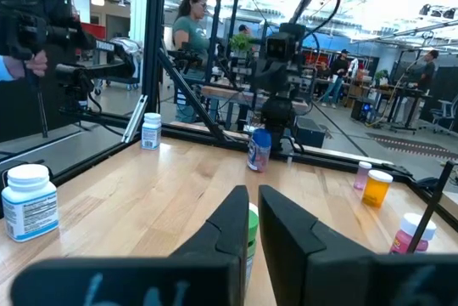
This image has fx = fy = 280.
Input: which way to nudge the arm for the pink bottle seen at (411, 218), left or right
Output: Right.
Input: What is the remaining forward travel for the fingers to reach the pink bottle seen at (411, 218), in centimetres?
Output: 21.9 centimetres.
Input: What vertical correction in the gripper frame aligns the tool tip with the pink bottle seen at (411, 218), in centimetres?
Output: 15.8 centimetres down.
